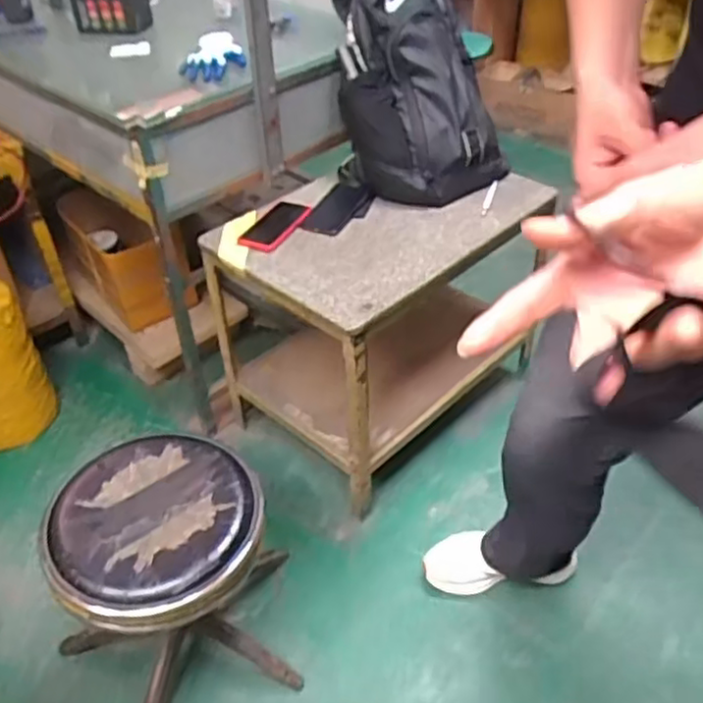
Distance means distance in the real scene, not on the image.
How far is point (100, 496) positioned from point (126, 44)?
0.883 meters

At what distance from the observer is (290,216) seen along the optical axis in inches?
54.12

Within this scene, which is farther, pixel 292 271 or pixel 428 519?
pixel 428 519

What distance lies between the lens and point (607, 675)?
1183 millimetres

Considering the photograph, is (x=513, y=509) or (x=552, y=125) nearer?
(x=513, y=509)

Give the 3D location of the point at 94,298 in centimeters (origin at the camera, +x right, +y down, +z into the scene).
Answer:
(-62.8, -12.8, 172.0)

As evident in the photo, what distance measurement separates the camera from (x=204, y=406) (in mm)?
1551

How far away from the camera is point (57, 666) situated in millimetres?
1217

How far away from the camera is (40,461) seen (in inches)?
60.17

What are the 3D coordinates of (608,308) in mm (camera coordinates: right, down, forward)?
(125, -21, 341)

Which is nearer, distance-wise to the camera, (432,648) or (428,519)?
(432,648)

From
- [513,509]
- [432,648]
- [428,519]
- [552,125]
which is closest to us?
[513,509]

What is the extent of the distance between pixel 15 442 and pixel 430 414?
92.4cm

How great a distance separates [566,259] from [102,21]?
1433 millimetres

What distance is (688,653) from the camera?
1195 mm

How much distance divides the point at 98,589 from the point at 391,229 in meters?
0.789

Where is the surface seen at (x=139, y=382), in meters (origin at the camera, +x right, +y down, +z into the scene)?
(-0.511, 0.075, 1.698)

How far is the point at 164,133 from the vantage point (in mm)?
1164

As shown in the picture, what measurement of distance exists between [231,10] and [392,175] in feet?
1.785

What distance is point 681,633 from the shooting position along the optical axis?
121.4cm

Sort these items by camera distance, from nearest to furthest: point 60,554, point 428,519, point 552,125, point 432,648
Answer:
point 60,554
point 432,648
point 428,519
point 552,125

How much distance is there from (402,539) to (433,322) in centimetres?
50.0

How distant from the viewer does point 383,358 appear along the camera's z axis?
1523 millimetres
